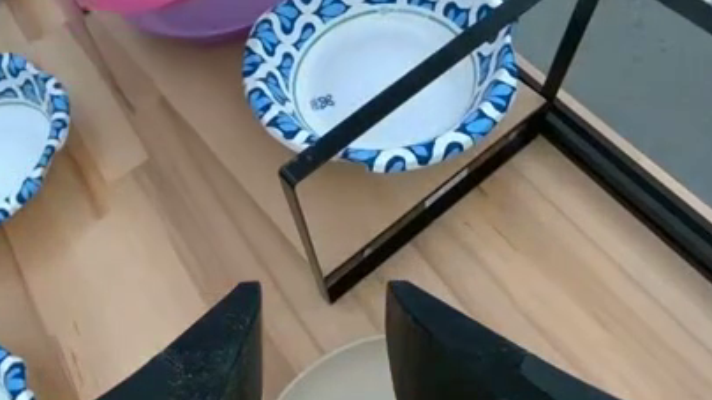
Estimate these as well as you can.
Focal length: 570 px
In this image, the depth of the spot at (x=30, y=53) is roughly 53 centimeters.
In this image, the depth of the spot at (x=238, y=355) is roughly 7 centimeters.
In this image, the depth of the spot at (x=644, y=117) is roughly 145 centimeters.
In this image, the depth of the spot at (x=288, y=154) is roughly 40 centimeters.
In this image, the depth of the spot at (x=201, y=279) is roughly 41 centimeters.
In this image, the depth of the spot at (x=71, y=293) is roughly 41 centimeters.
